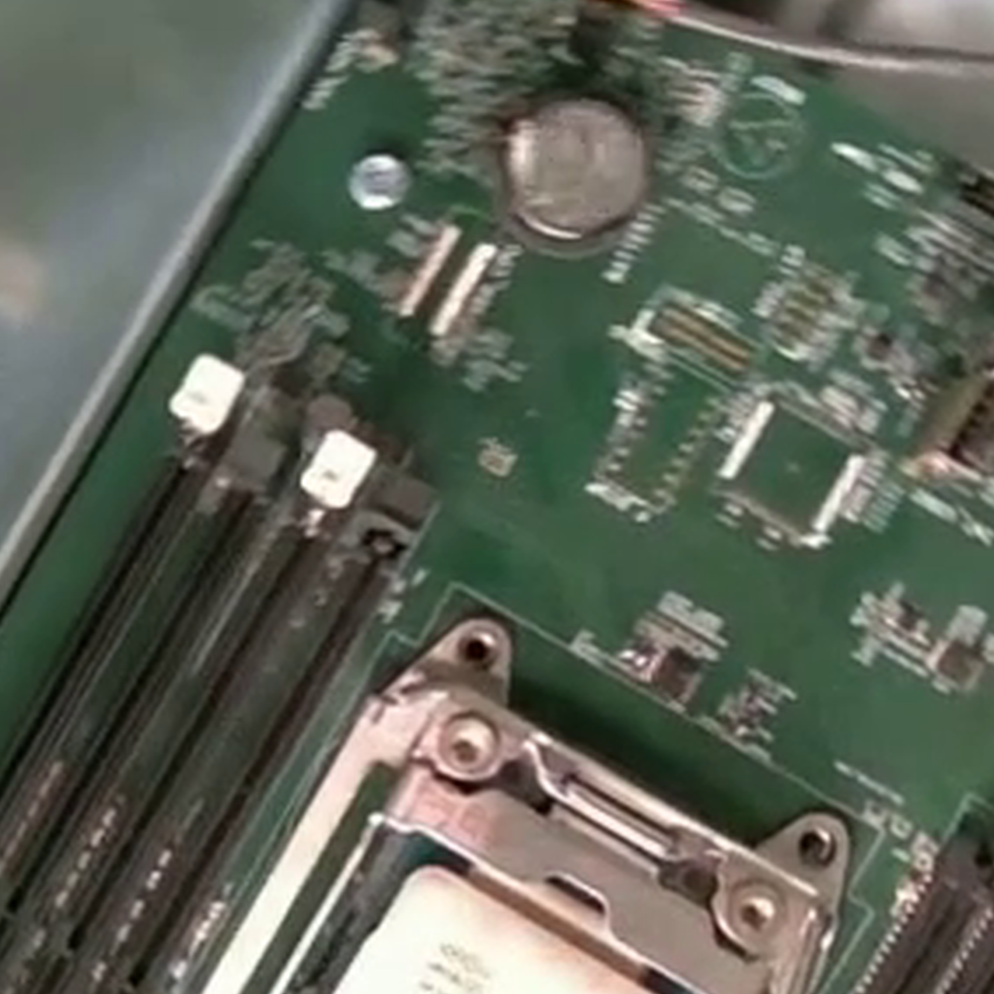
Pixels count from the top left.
> I'm wondering whether the coin battery at (579, 162) is less wide than 9.1 mm.
(A) Yes
(B) No
(B) No
> Determine the distance from the coin battery at (579, 162) to the cpu cover at (586, 848).
(A) 96 mm
(B) 175 mm
(A) 96 mm
> From the camera, how far is the cpu cover at (586, 848)?
(A) 132 mm
(B) 283 mm
(C) 193 mm
(D) 413 mm
(C) 193 mm
